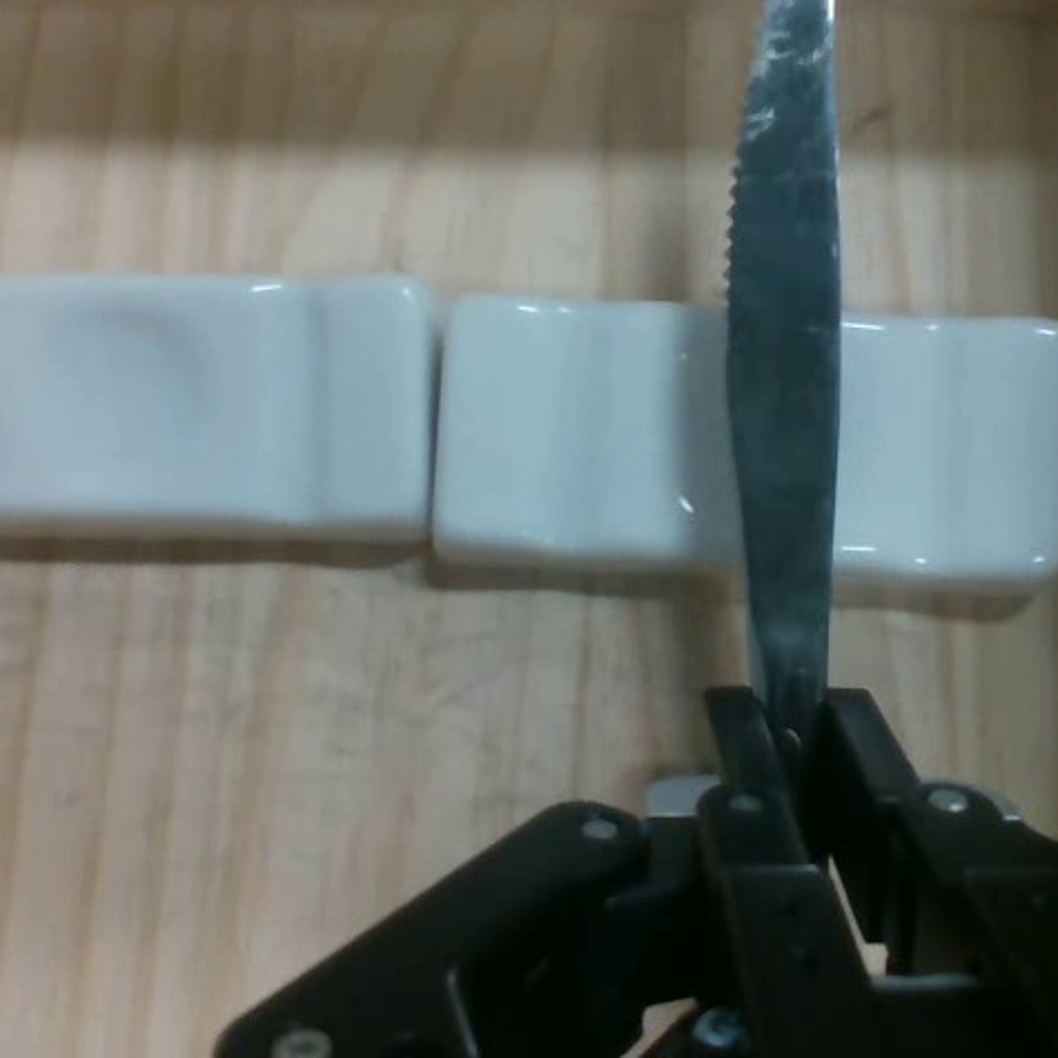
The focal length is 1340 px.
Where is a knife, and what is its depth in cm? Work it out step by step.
Location: (785, 290)
Opposite edges: (727, 366), (838, 366)
Size in pixels = 838 − 727 = 111 px
Physical size ≈ 1.5 cm
Distance = focal length × physical size ÷ size in pixels = 1340 × 1.5 ÷ 111 = 18.1 cm
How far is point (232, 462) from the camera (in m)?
0.235
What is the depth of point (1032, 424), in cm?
23.0
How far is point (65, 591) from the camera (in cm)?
24.8
